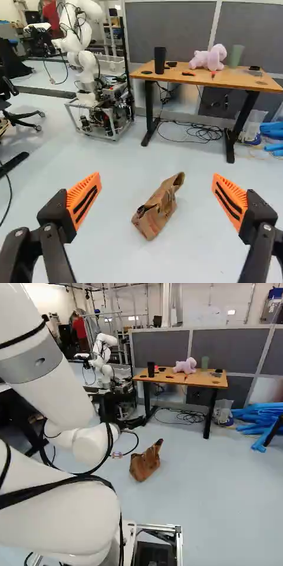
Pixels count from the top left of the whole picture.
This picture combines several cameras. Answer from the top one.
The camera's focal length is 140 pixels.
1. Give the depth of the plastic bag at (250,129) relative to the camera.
125.8 centimetres
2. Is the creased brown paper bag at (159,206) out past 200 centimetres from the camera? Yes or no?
No
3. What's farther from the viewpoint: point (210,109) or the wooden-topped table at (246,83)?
Point (210,109)
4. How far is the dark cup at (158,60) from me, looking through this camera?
97.5 centimetres
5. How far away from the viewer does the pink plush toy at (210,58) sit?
108.0 centimetres
